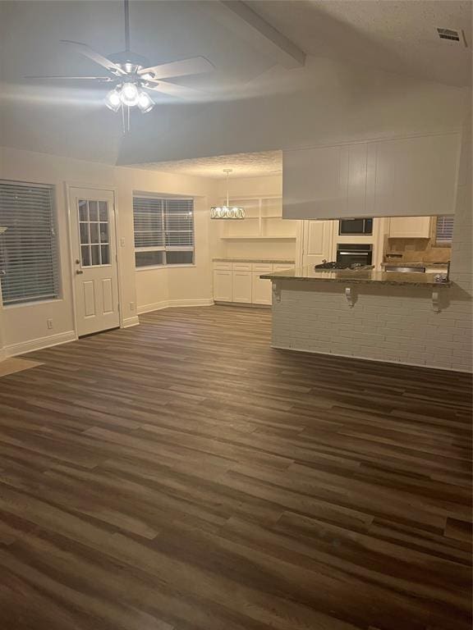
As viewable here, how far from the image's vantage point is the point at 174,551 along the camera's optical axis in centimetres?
210

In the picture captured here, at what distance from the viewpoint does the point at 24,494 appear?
257 centimetres

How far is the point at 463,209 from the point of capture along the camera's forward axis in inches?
177

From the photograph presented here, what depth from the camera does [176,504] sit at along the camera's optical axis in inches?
96.8

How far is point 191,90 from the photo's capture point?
210 inches

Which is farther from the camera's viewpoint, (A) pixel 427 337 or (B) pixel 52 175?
(B) pixel 52 175

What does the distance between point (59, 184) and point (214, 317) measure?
10.6ft

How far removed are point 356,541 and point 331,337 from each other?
134 inches

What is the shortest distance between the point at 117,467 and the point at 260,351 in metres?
2.94

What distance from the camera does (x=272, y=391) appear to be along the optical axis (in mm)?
4141

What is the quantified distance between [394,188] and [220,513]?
388cm

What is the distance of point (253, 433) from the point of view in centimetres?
329

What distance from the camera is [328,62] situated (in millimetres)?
4727

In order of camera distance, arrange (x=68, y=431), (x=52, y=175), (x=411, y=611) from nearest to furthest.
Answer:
(x=411, y=611), (x=68, y=431), (x=52, y=175)

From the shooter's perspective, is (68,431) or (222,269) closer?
(68,431)

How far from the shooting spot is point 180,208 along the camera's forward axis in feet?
28.3

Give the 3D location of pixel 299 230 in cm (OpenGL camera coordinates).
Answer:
(105, 142, -751)

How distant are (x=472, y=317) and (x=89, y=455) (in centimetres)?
389

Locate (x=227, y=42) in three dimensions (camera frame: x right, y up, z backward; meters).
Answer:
(-0.09, 2.61, -4.29)

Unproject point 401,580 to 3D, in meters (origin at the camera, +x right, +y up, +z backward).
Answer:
(0.70, -1.14, -1.92)

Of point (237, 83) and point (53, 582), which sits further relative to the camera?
point (237, 83)

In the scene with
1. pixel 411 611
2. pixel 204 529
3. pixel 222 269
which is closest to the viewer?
pixel 411 611

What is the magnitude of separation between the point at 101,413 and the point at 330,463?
1915 mm
